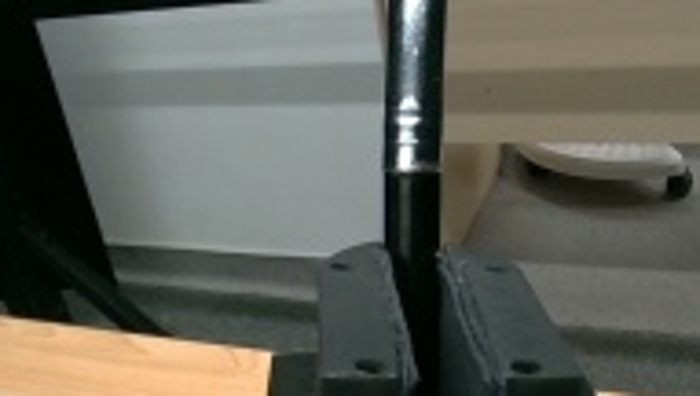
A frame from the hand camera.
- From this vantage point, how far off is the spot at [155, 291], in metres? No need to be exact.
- 1.8 metres
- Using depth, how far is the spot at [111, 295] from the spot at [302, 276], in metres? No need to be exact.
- 0.4 metres
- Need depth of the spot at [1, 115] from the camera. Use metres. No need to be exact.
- 1.5 metres
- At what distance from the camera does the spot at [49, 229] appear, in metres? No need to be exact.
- 1.6 metres
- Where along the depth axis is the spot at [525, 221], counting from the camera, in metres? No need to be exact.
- 1.8 metres
